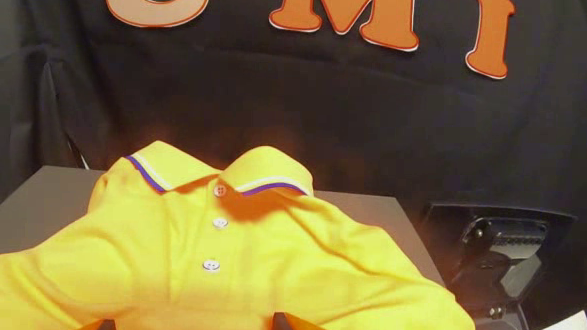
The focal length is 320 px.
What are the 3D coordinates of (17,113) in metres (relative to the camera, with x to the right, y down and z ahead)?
(-0.682, -0.175, 0.588)

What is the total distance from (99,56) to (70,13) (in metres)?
0.177

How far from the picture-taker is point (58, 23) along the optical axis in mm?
613

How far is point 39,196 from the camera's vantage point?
0.823 feet

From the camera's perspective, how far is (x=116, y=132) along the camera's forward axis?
0.848 metres

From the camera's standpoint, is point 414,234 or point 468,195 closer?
point 414,234

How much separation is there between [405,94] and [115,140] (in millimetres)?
853

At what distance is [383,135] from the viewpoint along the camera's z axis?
0.869m

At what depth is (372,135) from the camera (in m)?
0.868

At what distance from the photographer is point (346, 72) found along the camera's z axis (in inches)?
30.50

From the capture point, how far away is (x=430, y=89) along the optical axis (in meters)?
0.806

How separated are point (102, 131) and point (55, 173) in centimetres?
62.2

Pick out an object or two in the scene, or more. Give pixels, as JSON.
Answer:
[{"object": "soft yellow knit polo shirt", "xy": [198, 273]}]

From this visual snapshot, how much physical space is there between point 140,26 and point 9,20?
1.176 feet

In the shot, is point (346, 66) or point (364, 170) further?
point (364, 170)

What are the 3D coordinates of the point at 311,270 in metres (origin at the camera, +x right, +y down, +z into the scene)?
(0.015, 0.076, 0.198)

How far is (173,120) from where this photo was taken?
32.49 inches

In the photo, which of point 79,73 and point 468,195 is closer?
point 79,73
